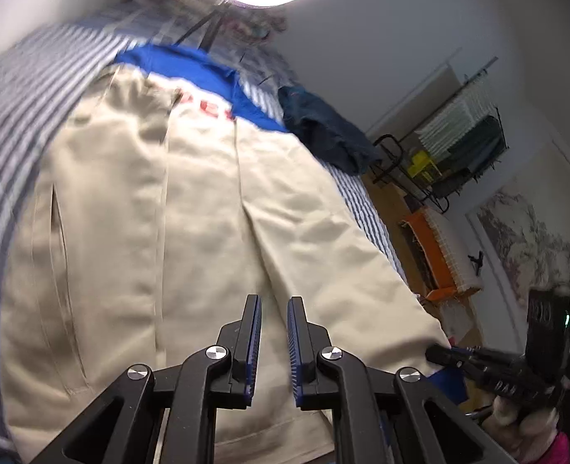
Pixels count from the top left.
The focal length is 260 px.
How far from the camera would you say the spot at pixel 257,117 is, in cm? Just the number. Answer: 48.7
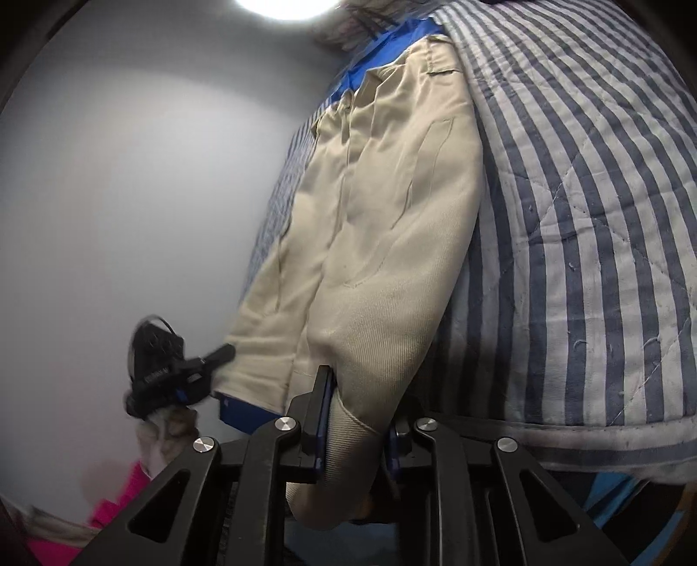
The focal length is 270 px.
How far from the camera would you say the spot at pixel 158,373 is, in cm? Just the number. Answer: 25.3
